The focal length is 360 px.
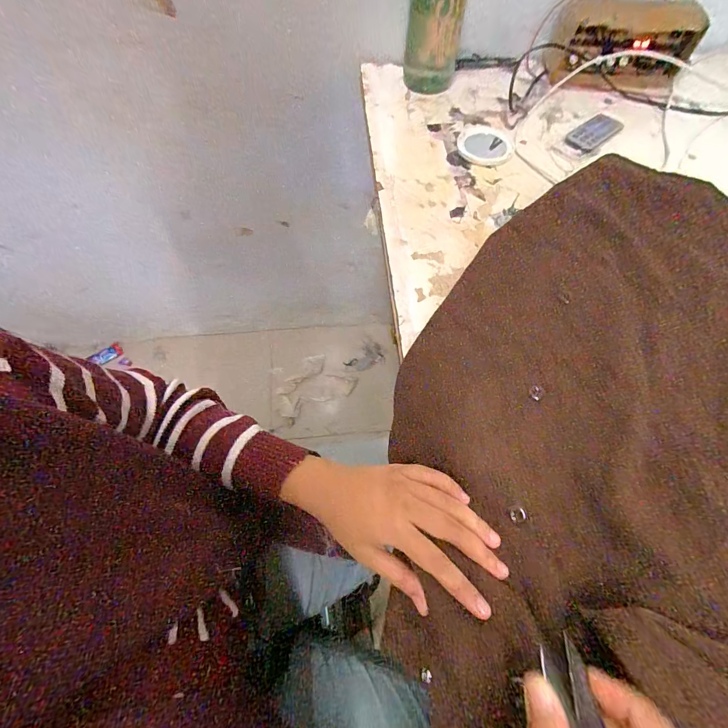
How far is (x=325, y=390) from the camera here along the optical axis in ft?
3.693

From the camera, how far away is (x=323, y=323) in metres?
1.175

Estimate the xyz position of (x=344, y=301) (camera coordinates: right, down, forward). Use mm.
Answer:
(-61, -195, 1118)

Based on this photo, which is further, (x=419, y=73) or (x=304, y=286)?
(x=304, y=286)

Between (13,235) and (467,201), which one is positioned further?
(13,235)

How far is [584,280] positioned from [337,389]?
33.54 inches

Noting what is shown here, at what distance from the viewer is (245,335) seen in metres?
1.180

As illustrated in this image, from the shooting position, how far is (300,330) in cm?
118.4

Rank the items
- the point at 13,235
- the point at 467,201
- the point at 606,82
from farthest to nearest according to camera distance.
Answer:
the point at 13,235 > the point at 606,82 > the point at 467,201

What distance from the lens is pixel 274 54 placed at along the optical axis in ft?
1.092

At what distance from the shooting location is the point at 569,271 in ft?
1.154

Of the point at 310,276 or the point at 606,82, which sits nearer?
the point at 606,82

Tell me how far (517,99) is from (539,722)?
26.01 inches

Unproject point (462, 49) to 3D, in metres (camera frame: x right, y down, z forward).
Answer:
(0.145, -0.464, 0.523)

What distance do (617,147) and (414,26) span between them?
0.313 m

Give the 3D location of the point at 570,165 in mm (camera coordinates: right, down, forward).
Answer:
(273, -262, 469)

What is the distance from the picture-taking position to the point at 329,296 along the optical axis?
1.101m

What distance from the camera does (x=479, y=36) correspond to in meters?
0.522

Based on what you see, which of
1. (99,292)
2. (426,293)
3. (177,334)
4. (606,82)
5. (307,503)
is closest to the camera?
(307,503)

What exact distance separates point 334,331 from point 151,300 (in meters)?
0.560

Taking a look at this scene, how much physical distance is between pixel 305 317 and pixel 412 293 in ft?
2.725

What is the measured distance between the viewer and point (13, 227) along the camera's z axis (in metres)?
0.865

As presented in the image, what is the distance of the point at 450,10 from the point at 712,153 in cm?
39.9
